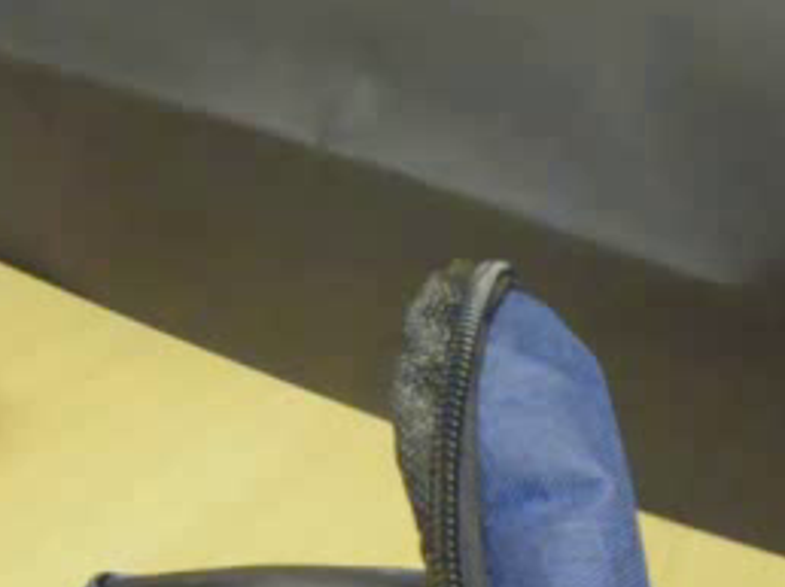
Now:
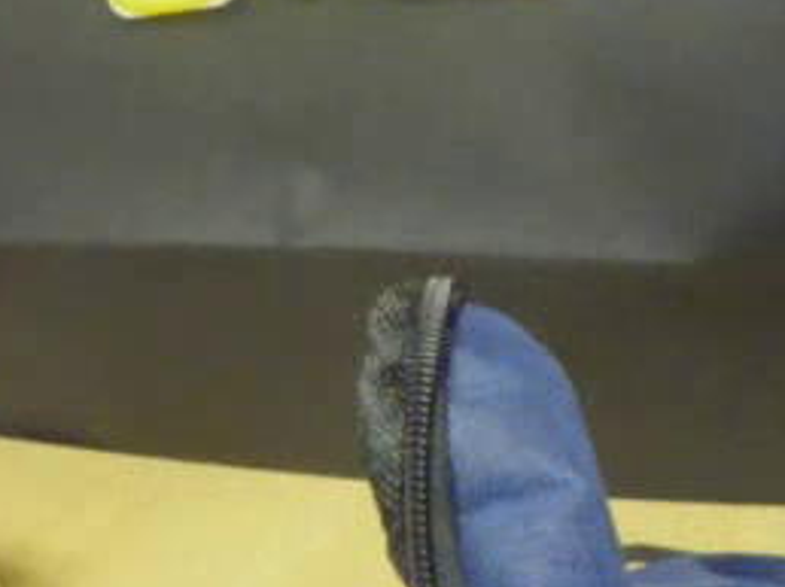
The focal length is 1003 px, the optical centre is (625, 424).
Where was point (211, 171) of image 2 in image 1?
[271, 58]
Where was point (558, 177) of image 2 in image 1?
[612, 160]
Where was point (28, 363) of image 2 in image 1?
[31, 188]
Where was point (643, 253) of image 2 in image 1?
[670, 259]
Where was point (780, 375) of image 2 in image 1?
[763, 413]
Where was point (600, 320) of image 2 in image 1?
[625, 318]
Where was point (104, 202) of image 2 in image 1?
[157, 60]
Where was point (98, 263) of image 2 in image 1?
[131, 119]
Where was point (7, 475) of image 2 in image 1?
out of view
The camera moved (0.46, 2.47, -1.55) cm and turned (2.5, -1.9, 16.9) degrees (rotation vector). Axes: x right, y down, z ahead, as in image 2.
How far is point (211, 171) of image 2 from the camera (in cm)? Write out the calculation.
Match in image 1: (271, 58)
Lens distortion: too large to triangulate
Depth by eye ≈ 59.0 cm
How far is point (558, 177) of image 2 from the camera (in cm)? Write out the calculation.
Match in image 1: (612, 160)
Lens distortion: too large to triangulate
Depth by eye ≈ 54.4 cm
